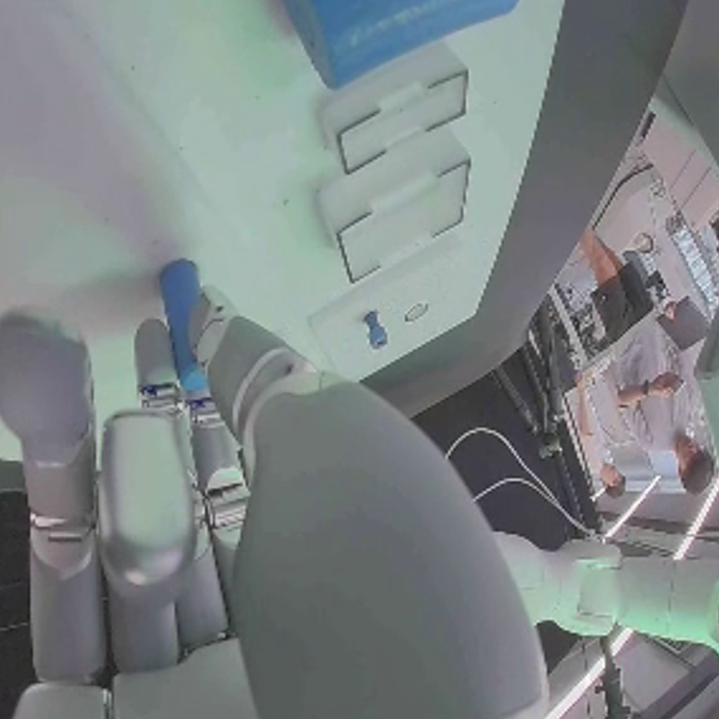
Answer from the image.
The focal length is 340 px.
Prompt: Estimate depth: the small blue peg at [178, 312]. I need it in cm.
Response: about 12.0 centimeters

Prompt: Please determine how far apart the surface at [563, 608] and the small blue peg at [178, 312] are. I need it in cm.
Response: about 53.7 centimeters

Prompt: dist the surface at [201, 267] to the surface at [127, 110], in cm?
Response: about 7.1 centimeters

Prompt: am i right that the surface at [563, 608] is further from camera than the surface at [56, 305]
Response: yes

Prompt: At what distance from the camera does the surface at [363, 315] appear, in cm?
Response: about 25.2 centimeters

Prompt: what depth is the surface at [201, 267] at
I need it in cm.
Response: about 14.4 centimeters

Prompt: Between the surface at [365, 315] and the surface at [56, 305], how far is it, in cm?
Response: about 19.4 centimeters

Prompt: Depth check: is the surface at [532, 160] in front of the surface at [127, 110] from the camera's point of view?
Response: no

